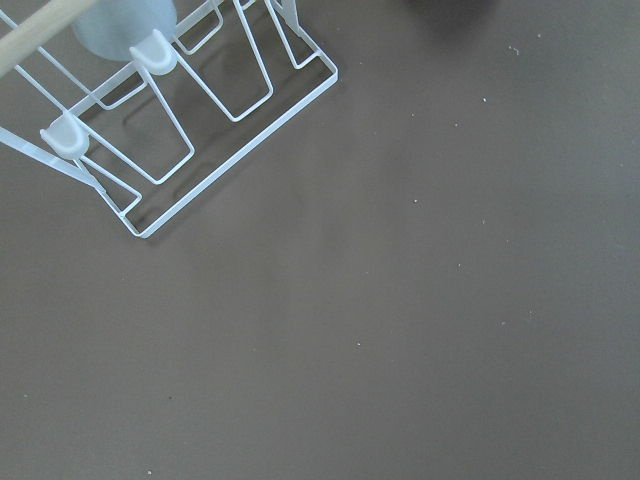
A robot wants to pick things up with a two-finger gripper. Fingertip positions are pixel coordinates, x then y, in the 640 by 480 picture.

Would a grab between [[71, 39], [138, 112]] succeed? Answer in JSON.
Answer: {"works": false, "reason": "misses"}

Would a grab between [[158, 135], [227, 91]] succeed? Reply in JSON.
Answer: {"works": false, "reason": "slips"}

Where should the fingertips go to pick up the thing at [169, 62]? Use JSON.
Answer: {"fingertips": [[129, 94], [199, 53]]}

